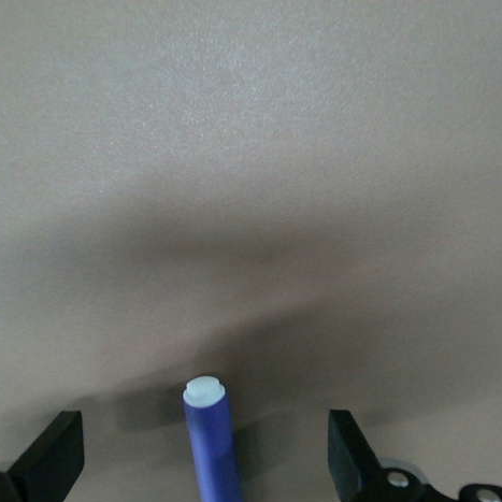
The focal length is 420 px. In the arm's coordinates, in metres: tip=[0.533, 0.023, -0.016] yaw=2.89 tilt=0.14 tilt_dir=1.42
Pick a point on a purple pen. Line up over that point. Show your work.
Purple pen: pixel (205, 405)
Where the gripper would land: (206, 420)
Gap right in the picture ≈ 0.002 m
Gap up in the picture ≈ 0.018 m
Picture right, in the arm's axes = (cos(yaw), sin(yaw)) = (cos(2.89), sin(2.89)) = (-0.969, 0.249)
Picture up, in the arm's axes = (-sin(yaw), cos(yaw)) = (-0.249, -0.969)
Move = gap right × picture right + gap up × picture up = 0.002 × (-0.969, 0.249) + 0.018 × (-0.249, -0.969) = (-0.006, -0.017) m
Target = tip + move = (0.533, 0.023) + (-0.006, -0.017) = (0.527, 0.006) m
Length of the move = √((-0.006)² + (-0.017)²) = 0.018 m
Lined up before moving (within 0.02 m)? 0.018 < 0.02, so yes
